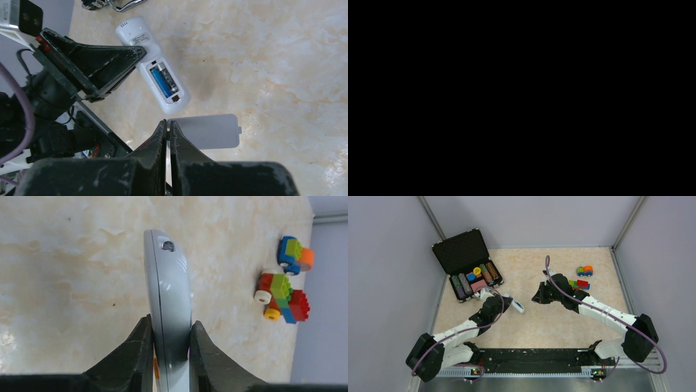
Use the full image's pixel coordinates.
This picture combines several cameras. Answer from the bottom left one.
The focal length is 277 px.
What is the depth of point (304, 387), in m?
0.033
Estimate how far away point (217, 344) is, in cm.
39.6
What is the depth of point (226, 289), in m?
0.405
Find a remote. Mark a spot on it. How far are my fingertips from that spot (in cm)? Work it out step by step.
Where the fingertips would meet: pixel (170, 327), depth ≈ 14.9 cm
Remote: pixel (170, 275), depth ≈ 11.7 cm
Ahead = object depth − fingertip depth = 11.7 − 14.9 = -3.2 cm
Right of the fingertips ≈ 0.0 cm
Down from the fingertips ≈ -2.6 cm
Straight-line distance = √(ahead² + right² + down²) = √((-3.2)² + 0.0² + (-2.6)²) = 4.1 cm
